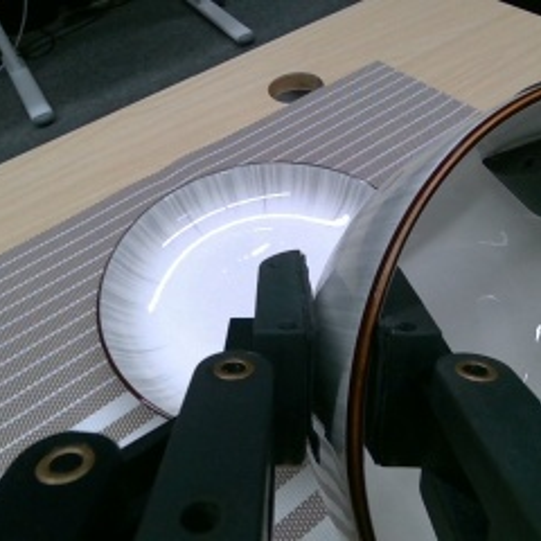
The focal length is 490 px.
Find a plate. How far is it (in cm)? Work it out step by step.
Pixel: (255, 210)
Opposite edges: (110, 360), (316, 167)
Apparent size = √((316 - 110)² + (360 - 167)²) = 282 px
Physical size ≈ 17.1 cm
Distance = focal length × physical size / apparent size = 490 × 17.1 / 282 = 29.7 cm
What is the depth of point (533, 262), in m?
0.137
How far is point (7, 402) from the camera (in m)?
0.268
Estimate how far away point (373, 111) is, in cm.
40.2
